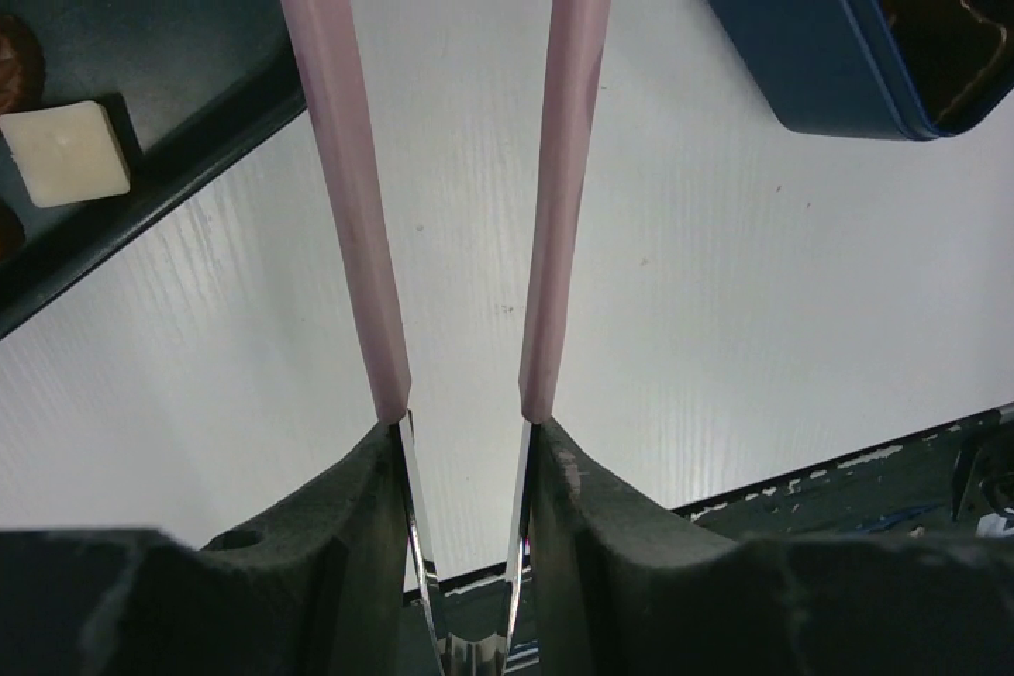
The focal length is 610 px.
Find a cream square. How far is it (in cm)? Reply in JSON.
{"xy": [61, 140], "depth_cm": 17.6}
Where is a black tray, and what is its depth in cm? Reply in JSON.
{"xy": [182, 62], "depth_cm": 19.1}
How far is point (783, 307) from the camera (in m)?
0.301
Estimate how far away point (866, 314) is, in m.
0.320
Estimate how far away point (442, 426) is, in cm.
27.6
